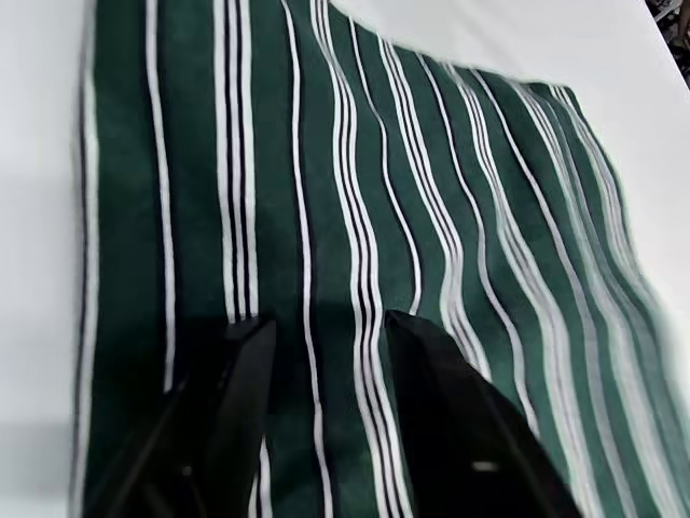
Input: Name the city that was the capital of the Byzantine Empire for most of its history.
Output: Constantinople was the capital of the Byzantine Empire for most of its history.
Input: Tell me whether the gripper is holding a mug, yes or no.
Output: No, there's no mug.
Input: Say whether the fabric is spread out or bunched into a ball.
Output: Spread out
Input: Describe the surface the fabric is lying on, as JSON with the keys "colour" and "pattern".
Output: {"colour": "white", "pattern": "plain"}
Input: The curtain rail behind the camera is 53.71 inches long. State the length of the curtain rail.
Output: 53.71 inches
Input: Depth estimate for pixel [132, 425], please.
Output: 8.6 cm
